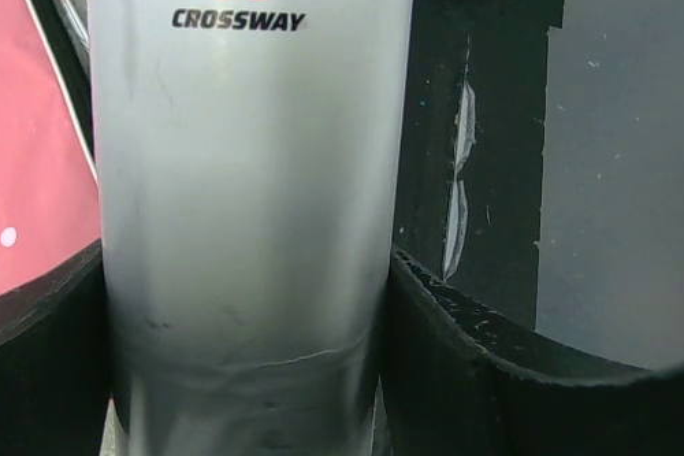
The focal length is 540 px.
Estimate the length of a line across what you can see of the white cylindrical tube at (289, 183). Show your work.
Real size ≈ 5.5 cm
Edges: (100, 183), (394, 183)
Size in pixels = 394 − 100 = 294 px
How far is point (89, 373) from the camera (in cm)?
10.8
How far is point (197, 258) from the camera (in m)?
0.091
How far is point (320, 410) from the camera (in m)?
0.105
